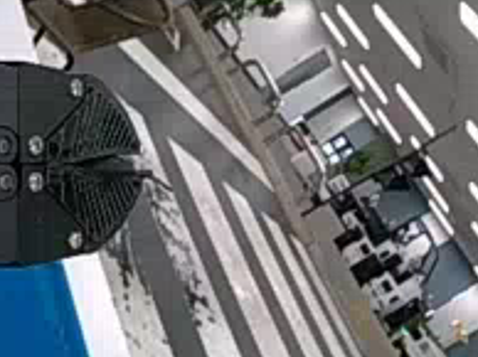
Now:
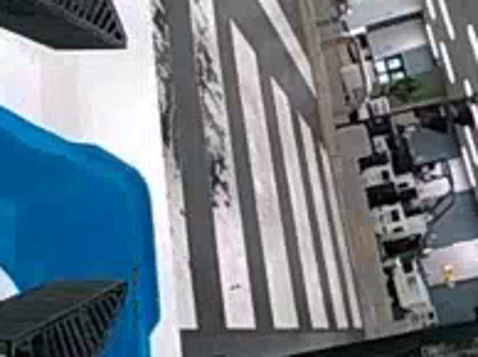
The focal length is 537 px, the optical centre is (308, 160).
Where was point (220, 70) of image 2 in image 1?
[170, 187]
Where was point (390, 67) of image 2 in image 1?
[337, 147]
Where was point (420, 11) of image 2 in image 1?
[348, 87]
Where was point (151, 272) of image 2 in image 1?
[80, 351]
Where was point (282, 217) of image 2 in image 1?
[273, 319]
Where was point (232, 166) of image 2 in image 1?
[207, 278]
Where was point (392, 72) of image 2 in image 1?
[341, 150]
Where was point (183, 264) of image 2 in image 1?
out of view
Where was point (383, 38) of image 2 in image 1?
[322, 121]
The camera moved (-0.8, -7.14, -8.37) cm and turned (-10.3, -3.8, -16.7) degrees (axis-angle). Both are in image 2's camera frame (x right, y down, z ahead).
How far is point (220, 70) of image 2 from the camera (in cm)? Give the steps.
Match in image 1: (170, 187)
Lens distortion: small
With the camera's turn undone = (170, 187) rotated by (10.3, 3.8, 16.7) degrees = (217, 56)
Parallax in y = 56 - 70 = -14 px
Pixels from centre = 56 - 160 = -104 px
Depth = (focal length * move down - pixels from centre * move ahead) / parallax = (537 * (-7.14) - (-104) * (-8.37)) / (-14) = (-3834.18 - 870.48) / (-14) = -4704.66 / (-14) = 336.0 cm
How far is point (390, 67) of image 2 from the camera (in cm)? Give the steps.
Match in image 1: (337, 147)
Lens distortion: small
With the camera's turn undone = (337, 147) rotated by (10.3, 3.8, 16.7) degrees = (390, 64)
Parallax in y = 64 - 67 = -3 px, too small to triangulate
Depth ~ 776.5 cm
